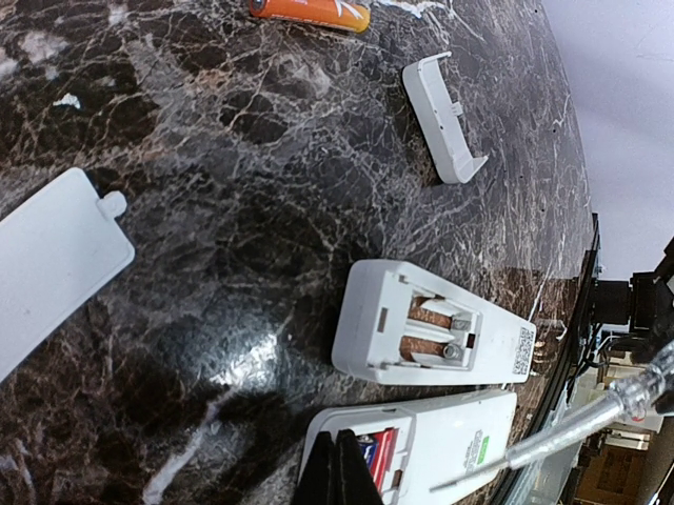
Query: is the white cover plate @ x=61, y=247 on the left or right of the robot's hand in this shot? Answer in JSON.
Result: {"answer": "left"}
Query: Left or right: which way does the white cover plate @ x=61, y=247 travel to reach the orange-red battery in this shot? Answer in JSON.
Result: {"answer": "right"}
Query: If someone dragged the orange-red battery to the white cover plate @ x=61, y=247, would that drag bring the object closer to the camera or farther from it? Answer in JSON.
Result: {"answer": "closer"}
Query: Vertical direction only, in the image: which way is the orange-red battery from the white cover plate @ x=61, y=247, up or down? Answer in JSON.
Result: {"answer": "up"}
